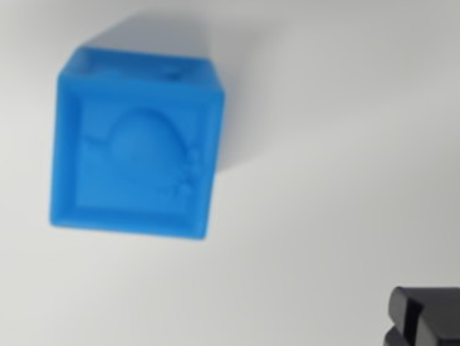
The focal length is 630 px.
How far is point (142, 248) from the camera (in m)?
0.276
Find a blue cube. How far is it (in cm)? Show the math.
Location: (140, 116)
Edges: (55, 134), (217, 150)
Apparent size = √((217 − 55)² + (150 − 134)²) = 163 px
Actual size ≈ 5.2 cm
Depth = focal length × actual size / apparent size = 630 × 5.2 / 163 = 20.1 cm
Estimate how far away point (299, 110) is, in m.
0.256
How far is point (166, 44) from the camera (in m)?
0.250
